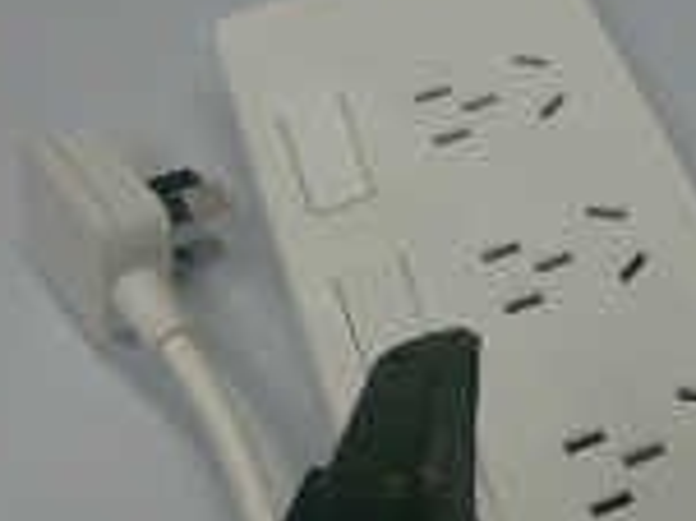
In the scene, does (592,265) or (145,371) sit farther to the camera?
(145,371)

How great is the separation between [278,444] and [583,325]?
0.071 m

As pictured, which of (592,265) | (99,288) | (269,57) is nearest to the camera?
(592,265)

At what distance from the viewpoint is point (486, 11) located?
0.236 m

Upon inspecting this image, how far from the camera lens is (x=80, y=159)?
0.223 m

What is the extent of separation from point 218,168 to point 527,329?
3.95 inches

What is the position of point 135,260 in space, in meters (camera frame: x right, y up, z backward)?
(-0.042, -0.001, -0.217)

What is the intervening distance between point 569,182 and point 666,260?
2.7cm

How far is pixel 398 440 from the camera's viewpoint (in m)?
0.081

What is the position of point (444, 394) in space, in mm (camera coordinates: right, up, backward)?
(9, -12, -89)

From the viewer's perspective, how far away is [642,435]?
17.6 centimetres

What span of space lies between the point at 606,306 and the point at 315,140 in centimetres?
7.4

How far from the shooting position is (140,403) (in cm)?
22.9

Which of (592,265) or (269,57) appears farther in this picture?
(269,57)

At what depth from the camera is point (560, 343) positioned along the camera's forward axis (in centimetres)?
18.8

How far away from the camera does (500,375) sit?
18.7cm

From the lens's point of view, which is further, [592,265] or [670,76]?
[670,76]

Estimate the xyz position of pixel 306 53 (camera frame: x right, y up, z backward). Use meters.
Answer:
(-0.008, 0.047, -0.239)

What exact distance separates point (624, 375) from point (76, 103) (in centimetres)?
16.5

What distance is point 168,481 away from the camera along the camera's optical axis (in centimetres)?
21.8

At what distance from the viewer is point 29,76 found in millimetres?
287

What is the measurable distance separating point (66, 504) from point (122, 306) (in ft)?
0.143

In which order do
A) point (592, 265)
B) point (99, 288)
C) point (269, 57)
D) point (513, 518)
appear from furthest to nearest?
1. point (269, 57)
2. point (99, 288)
3. point (592, 265)
4. point (513, 518)
